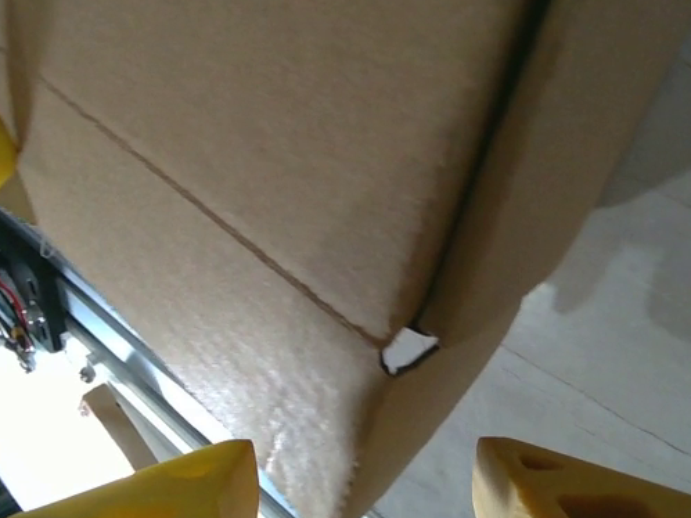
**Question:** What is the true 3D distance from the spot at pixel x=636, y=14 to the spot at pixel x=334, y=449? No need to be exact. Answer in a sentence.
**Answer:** A string stretched from the spot at pixel x=636, y=14 to the spot at pixel x=334, y=449 would measure 0.07 meters.

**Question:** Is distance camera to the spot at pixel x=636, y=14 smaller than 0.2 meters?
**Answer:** Yes.

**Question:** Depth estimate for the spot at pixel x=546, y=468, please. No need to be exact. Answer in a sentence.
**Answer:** The depth of the spot at pixel x=546, y=468 is 0.08 meters.

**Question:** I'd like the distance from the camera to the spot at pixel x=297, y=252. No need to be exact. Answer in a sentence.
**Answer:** The spot at pixel x=297, y=252 lies at roughly 0.07 meters from the camera.

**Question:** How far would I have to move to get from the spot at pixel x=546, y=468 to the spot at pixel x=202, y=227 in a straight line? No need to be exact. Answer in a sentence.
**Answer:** Taking depth into account, the spot at pixel x=546, y=468 and the spot at pixel x=202, y=227 are 0.06 meters apart.

